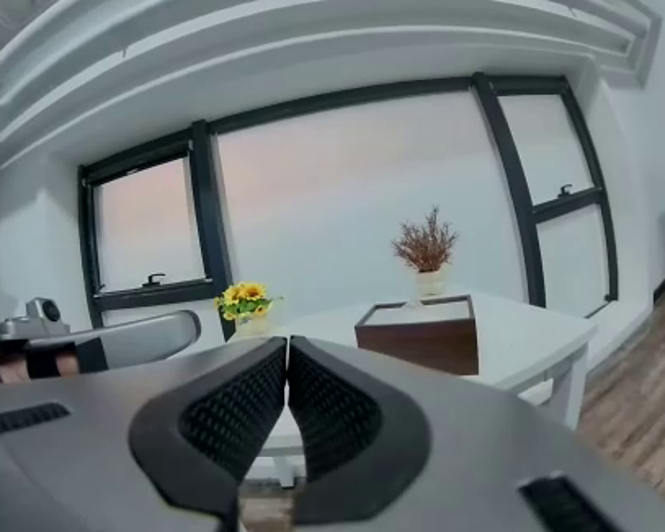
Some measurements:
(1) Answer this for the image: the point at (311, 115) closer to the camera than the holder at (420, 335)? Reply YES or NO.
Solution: NO.
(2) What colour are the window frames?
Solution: Dark grey or black
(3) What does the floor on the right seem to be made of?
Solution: Wood or wood-look planks
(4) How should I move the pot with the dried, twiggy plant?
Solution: Hold it by the pot and keep it upright so the delicate twigs don't snap.
